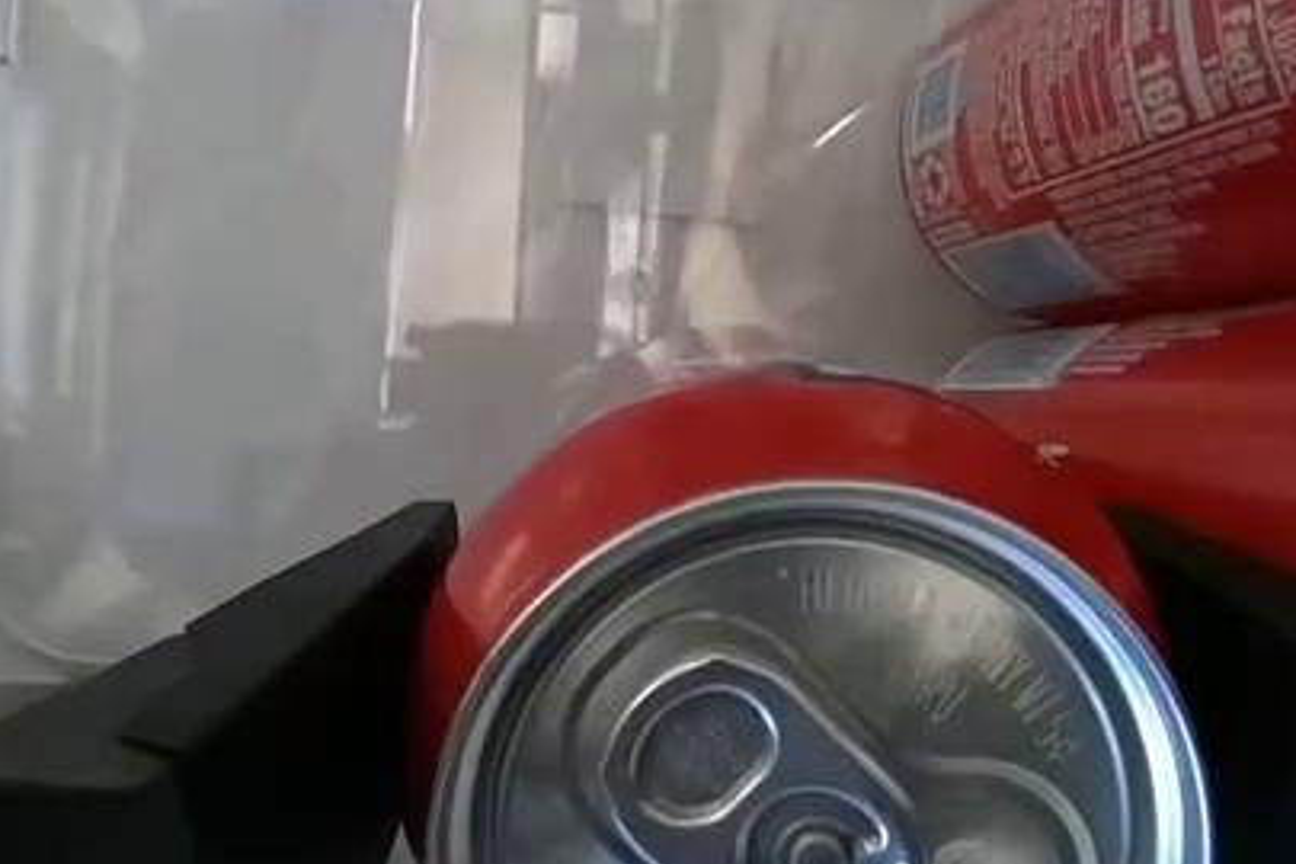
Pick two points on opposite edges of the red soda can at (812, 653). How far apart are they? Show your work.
Real size ~ 5.7 cm
Edges: (421, 651), (1154, 655)
Size in pixels = sqrt((1154 - 421)**2 + (655 - 651)**2) = 733 px
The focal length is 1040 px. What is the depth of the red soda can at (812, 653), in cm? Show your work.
Depth = focal length * real size / size in pixels = 1040 * 5.7 / 733 = 8.1 cm
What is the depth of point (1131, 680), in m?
0.075
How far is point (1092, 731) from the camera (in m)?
0.076
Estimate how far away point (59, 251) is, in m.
0.182
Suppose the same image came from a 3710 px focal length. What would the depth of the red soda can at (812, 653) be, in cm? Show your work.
Depth = focal length * real size / size in pixels = 3710 * 5.7 / 733 = 28.8 cm
